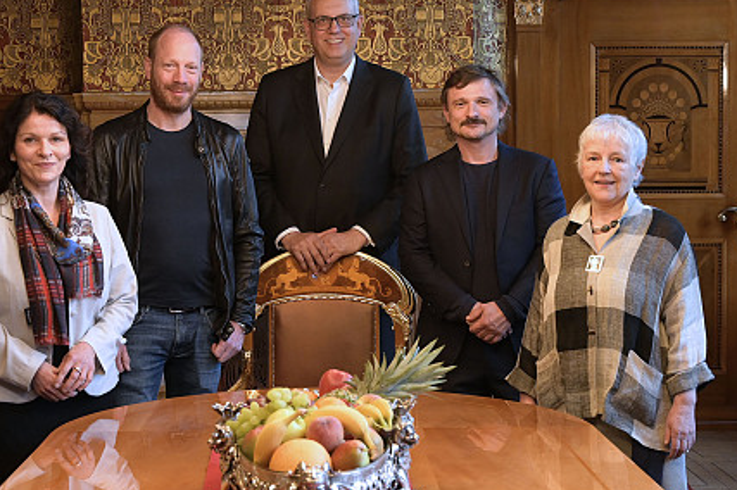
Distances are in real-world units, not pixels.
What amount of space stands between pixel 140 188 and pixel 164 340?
0.49 metres

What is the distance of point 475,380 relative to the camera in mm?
3688

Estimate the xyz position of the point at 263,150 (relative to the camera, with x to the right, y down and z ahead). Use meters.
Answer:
(-0.39, -0.35, 4.25)

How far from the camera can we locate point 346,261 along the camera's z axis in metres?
3.48

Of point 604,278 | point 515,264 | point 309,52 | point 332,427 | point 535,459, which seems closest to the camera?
point 332,427

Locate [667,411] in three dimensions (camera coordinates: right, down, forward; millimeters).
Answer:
(789, 440, 3097)

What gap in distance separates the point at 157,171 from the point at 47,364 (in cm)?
87

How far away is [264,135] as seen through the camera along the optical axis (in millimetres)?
4259

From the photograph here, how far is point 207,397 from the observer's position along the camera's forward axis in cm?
304

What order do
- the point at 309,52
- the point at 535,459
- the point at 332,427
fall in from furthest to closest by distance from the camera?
the point at 309,52, the point at 535,459, the point at 332,427

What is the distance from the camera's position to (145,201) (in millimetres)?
3672

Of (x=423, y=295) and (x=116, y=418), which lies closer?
(x=116, y=418)

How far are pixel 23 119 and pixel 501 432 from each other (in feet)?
5.27

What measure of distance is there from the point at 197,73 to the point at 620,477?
207 cm

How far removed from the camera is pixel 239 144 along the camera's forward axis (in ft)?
12.4

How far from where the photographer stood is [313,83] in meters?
4.25

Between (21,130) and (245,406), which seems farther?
(21,130)

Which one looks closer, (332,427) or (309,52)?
(332,427)

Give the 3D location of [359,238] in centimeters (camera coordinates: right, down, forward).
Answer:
(-3, -2, 393)

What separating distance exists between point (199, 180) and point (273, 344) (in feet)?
2.06

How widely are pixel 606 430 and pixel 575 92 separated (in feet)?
10.6

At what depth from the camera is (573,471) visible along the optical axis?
227 centimetres

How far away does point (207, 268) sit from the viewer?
3702 mm
